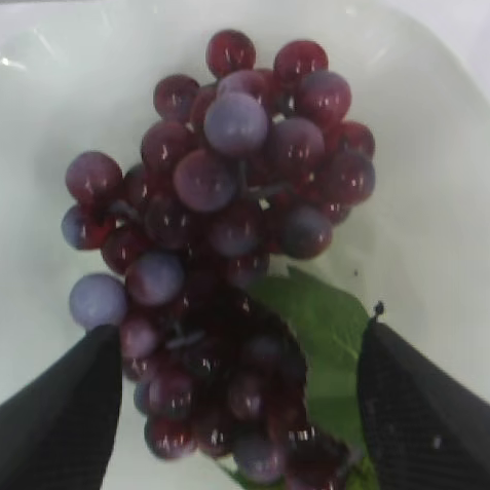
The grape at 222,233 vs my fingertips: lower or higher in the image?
higher

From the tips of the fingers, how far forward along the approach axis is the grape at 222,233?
about 38 millimetres

